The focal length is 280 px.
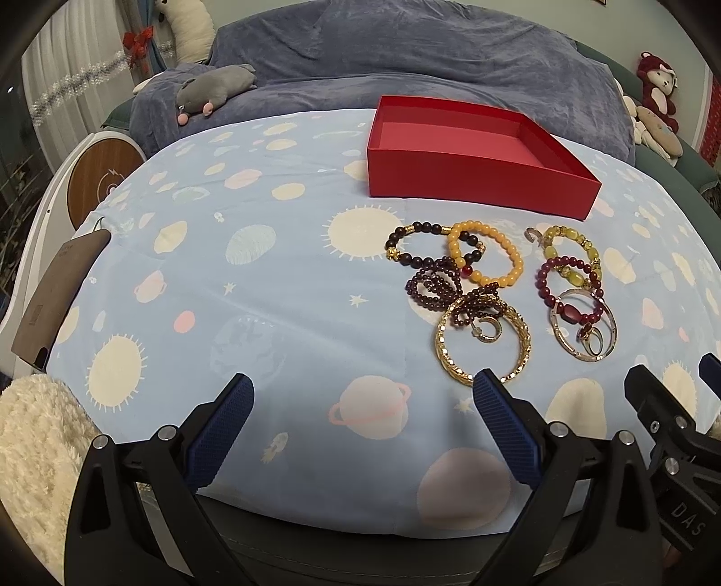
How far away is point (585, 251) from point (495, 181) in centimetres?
11.2

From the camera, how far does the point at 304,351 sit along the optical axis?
0.154 metres

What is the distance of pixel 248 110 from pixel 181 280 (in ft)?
3.069

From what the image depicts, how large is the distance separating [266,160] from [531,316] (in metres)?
0.346

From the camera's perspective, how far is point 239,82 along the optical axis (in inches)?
34.82

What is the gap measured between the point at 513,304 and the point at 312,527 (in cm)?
17.7

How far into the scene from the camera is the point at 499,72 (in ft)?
2.779

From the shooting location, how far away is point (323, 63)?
3.225ft

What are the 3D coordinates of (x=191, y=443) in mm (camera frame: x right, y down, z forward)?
(-50, 44, 62)

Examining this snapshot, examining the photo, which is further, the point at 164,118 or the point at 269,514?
the point at 164,118

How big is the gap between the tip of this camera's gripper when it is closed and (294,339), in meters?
0.049

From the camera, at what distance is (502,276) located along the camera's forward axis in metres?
0.183

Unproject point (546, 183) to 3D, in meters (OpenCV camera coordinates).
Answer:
(0.174, -0.102, 0.203)

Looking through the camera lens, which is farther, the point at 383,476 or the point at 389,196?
the point at 389,196

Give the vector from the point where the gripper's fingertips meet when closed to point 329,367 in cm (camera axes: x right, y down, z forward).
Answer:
(-1.7, 0.6, 1.7)

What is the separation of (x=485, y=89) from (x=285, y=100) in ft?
2.621

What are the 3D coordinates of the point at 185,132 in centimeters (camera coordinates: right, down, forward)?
(-71.4, -65.2, 82.4)

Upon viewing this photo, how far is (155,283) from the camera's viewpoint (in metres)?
0.196

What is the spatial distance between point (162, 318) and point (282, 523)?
166 millimetres

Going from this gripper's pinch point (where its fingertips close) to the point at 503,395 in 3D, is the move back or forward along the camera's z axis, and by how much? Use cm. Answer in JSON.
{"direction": "back", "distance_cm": 4.3}

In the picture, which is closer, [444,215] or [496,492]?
[496,492]

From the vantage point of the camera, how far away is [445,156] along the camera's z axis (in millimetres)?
205

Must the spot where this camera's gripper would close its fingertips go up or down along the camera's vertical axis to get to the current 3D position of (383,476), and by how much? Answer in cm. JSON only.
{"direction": "down", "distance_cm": 5.1}

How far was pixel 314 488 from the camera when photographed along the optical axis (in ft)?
0.348

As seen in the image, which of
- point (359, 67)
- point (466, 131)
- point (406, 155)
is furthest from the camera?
point (359, 67)

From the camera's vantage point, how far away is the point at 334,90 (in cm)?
80.2

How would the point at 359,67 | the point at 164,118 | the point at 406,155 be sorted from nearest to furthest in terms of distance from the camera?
the point at 406,155, the point at 164,118, the point at 359,67
